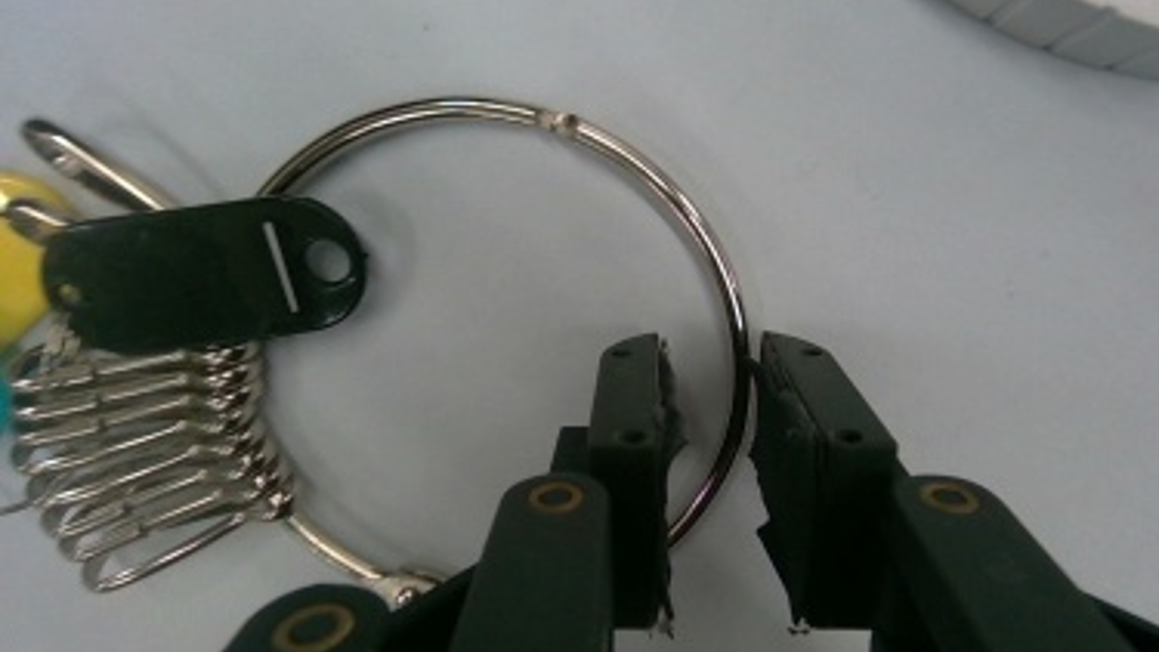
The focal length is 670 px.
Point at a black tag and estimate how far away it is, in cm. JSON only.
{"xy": [199, 270], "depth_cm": 10.2}
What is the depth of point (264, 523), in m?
0.120
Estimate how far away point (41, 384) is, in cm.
10.7
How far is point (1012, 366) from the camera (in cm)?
11.1
